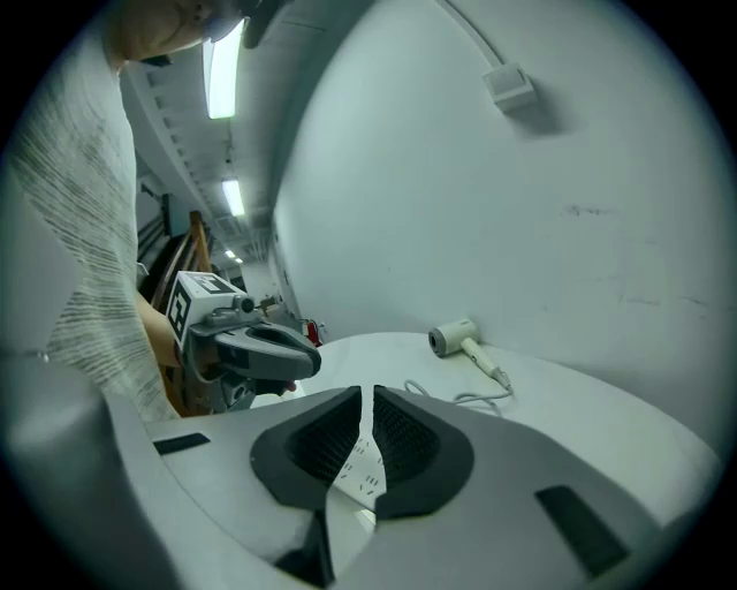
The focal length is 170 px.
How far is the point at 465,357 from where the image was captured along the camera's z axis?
0.387 m

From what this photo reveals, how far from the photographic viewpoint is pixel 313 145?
2.935ft

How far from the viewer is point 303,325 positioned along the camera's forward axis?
196.7 cm

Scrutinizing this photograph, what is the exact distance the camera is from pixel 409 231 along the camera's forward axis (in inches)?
20.87

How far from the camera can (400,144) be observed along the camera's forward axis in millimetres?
432

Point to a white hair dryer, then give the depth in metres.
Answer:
[454,337], 0.397 metres

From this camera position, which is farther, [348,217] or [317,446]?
[348,217]

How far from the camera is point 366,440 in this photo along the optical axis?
0.230 meters

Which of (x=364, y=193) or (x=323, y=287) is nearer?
(x=364, y=193)

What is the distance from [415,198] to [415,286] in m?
0.282

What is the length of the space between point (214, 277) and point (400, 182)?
1.801ft

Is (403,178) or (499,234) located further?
(403,178)

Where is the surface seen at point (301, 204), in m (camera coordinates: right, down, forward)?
(-0.606, -0.818, 1.367)

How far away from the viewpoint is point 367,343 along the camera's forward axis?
57.2 centimetres

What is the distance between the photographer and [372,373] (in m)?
0.422

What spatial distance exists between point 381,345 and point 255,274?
14.634 ft

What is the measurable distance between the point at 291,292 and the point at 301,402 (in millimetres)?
3208

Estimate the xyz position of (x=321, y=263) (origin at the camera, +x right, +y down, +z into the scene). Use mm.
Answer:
(-371, -261, 1299)
